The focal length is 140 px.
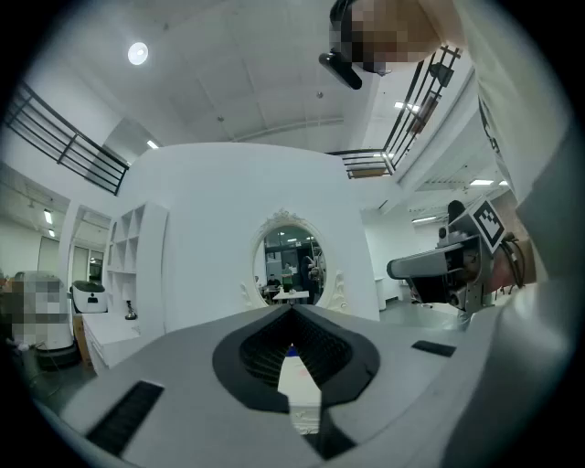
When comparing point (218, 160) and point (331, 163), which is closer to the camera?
point (331, 163)

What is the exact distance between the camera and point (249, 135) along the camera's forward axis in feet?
13.543

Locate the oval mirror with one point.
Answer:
(291, 260)

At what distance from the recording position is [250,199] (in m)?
1.003

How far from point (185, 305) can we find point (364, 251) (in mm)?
1386

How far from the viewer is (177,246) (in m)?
1.005

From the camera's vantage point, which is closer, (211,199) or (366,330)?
(366,330)

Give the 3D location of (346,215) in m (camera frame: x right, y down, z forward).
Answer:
(0.362, -0.120, 0.881)

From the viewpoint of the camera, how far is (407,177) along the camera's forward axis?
2260 mm

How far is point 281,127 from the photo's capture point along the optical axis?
13.187 ft

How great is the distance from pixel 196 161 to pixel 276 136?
4109 millimetres

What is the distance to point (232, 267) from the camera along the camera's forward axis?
884 millimetres

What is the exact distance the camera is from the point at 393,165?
105.67 inches

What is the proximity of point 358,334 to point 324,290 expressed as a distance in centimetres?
77.0

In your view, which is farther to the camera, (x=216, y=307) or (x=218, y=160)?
(x=218, y=160)

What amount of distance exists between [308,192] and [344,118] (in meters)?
4.868

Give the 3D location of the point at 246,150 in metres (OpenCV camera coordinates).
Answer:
(-0.441, -0.792, 1.167)

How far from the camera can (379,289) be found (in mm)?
3047
